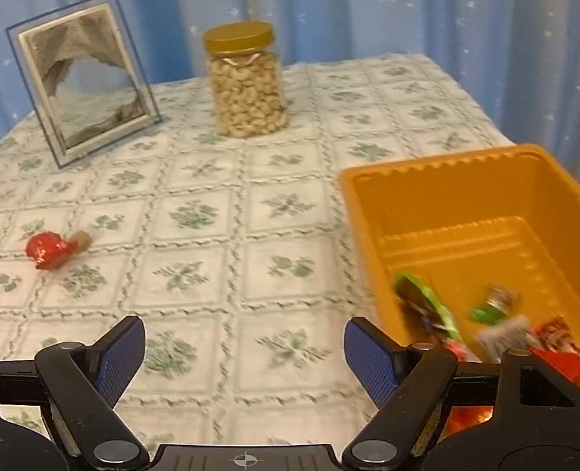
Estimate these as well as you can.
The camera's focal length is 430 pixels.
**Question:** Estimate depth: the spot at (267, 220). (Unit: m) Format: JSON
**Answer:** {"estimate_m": 0.434}

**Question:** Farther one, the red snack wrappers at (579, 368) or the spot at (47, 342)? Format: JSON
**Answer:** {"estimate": "spot at (47, 342)"}

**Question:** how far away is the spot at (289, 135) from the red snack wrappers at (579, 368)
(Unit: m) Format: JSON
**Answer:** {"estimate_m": 0.438}

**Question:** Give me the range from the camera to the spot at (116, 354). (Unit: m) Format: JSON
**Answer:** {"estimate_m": 0.101}

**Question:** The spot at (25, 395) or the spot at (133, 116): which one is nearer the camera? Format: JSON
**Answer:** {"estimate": "spot at (25, 395)"}

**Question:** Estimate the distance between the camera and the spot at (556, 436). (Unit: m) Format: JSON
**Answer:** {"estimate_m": 0.057}

